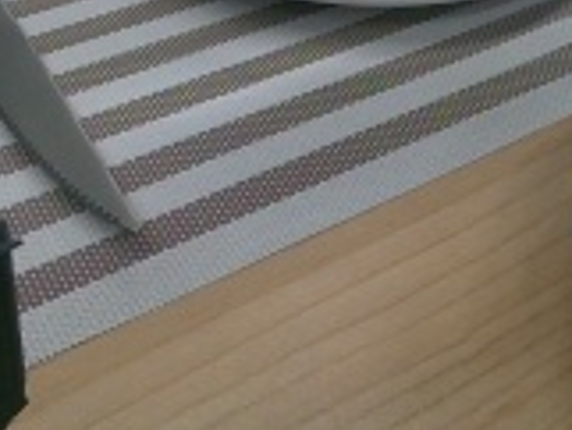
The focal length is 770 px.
Q: Give an estimate of the distance between the knife at <5, 62> and the point at <403, 389>. Reply in plain English.
A: Roughly 15.3 centimeters in a straight line.
Q: Give me the range from the camera to the point at <168, 207>. Reply in plain English.
A: Maybe 20.5 centimeters.
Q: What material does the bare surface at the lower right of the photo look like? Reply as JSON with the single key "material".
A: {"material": "wood"}
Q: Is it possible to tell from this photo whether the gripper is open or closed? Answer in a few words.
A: No, too little is visible
Q: distance camera the knife at <5, 62>
Reply in plain English.
A: About 23.4 centimeters from the camera.
Q: distance camera the point at <513, 175>
Reply in plain English.
A: Looks like 21.7 centimeters.
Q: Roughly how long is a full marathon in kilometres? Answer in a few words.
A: About 42 kilometres
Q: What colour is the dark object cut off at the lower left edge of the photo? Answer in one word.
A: Black
